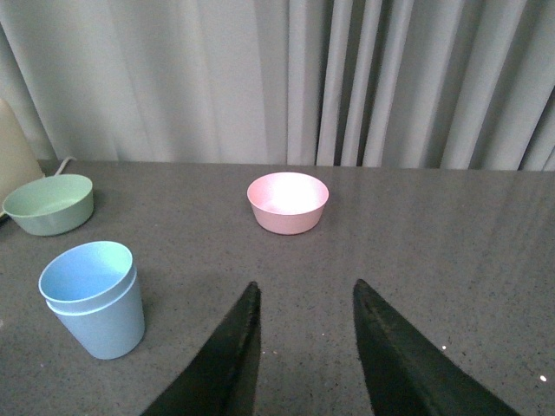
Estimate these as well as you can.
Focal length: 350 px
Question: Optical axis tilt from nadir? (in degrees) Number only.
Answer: 57

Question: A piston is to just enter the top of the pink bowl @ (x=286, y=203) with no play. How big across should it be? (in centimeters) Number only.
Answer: 11.4

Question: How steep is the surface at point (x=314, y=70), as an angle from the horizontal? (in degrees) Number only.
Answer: 88

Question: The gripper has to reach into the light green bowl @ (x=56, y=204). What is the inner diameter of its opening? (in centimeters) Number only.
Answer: 11.7

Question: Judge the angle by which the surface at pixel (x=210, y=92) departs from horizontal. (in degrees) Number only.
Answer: 85

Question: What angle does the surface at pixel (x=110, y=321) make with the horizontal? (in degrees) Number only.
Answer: 84

